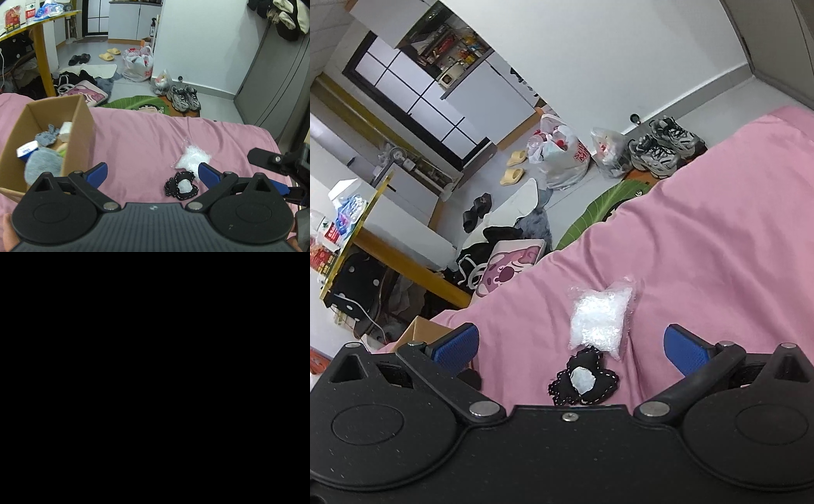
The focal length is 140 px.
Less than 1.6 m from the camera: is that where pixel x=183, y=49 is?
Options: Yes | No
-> Yes
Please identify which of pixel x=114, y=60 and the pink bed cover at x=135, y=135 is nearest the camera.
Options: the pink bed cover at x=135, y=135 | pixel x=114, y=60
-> the pink bed cover at x=135, y=135
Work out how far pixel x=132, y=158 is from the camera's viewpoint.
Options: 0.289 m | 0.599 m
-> 0.289 m
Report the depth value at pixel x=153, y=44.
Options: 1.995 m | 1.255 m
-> 1.255 m
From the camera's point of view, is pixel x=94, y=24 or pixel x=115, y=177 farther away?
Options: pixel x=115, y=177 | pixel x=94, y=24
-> pixel x=94, y=24
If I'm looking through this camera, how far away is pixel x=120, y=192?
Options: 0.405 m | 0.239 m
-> 0.239 m
